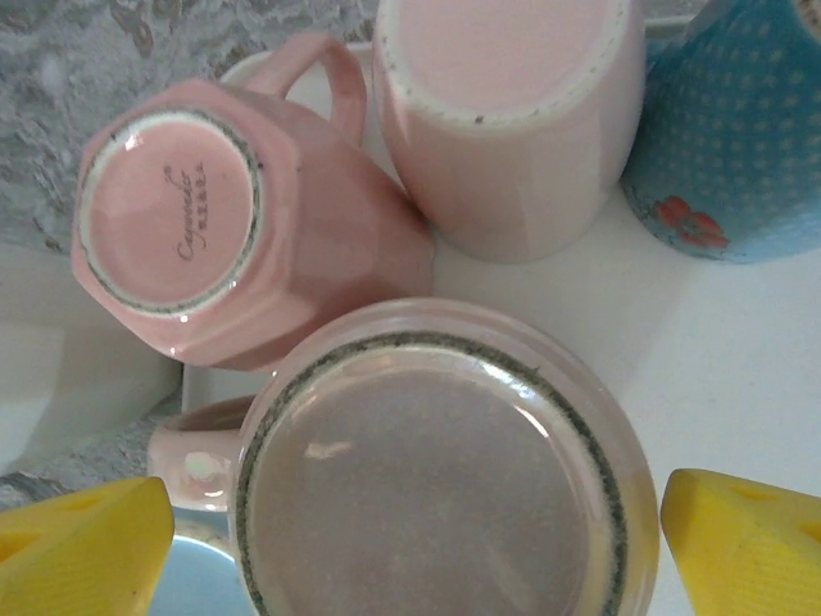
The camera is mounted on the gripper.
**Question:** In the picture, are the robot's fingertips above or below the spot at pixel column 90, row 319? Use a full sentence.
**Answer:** In the picture, the robot's fingertips are below the spot at pixel column 90, row 319.

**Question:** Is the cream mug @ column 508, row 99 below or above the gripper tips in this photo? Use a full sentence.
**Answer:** The cream mug @ column 508, row 99 appears above the gripper tips in the photo.

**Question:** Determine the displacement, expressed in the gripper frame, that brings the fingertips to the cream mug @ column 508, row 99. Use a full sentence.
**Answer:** The fingertips need to go 19 millimeters to the right, 67 millimeters up and 43 millimeters forward.

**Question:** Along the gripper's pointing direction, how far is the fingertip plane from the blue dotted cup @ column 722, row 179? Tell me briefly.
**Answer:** 63 millimeters in the pointing direction.

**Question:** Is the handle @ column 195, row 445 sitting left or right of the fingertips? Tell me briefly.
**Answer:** For the handle @ column 195, row 445, it's left.

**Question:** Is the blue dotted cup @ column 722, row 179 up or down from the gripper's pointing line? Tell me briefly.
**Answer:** Move the gripper up.

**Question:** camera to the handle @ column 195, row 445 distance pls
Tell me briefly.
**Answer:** That's 123 millimeters.

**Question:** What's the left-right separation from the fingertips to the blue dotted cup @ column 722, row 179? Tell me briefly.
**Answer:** 81 millimeters to the right, approximately.

